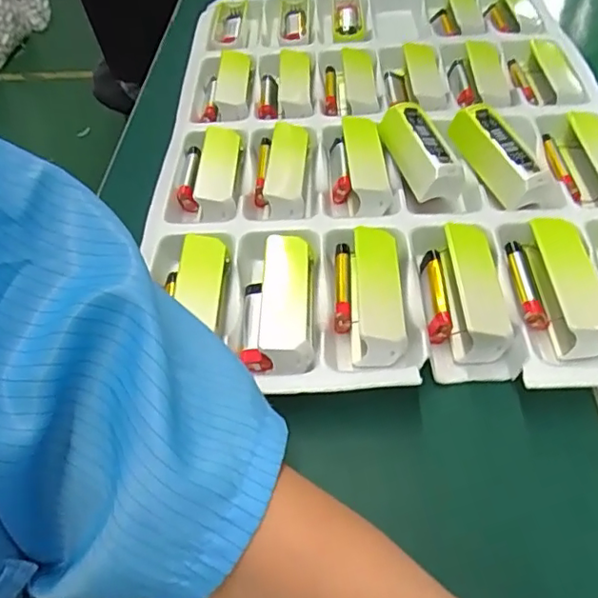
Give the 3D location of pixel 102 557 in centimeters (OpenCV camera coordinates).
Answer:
(-6.8, 9.0, 20.2)

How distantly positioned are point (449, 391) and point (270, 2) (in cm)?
43.8

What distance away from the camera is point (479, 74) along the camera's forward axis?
1.447 ft

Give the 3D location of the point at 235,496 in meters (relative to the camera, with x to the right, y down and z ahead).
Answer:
(-0.021, 0.067, 0.198)

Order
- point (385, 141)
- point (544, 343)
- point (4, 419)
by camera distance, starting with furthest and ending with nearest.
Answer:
point (385, 141), point (544, 343), point (4, 419)

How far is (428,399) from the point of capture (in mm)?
291

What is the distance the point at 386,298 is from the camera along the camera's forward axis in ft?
0.992

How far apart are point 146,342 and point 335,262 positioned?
15.8 cm

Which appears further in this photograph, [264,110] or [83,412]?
[264,110]

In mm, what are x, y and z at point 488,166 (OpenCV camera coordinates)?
(121, -85, 374)

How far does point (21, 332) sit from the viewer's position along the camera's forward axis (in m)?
0.206

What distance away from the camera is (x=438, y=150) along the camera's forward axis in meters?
0.371

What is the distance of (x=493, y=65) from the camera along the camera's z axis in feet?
1.479

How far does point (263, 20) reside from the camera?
54.7 centimetres

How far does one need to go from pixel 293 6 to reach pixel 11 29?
2374 millimetres

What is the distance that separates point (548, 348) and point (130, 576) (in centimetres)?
22.8

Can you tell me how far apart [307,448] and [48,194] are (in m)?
0.161

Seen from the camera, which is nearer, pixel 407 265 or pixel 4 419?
pixel 4 419

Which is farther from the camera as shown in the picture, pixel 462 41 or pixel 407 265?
pixel 462 41

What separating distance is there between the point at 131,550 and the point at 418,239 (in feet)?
0.739

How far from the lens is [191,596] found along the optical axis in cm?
20.1

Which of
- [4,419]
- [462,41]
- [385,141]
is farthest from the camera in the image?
[462,41]

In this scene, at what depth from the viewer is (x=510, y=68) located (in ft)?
1.506
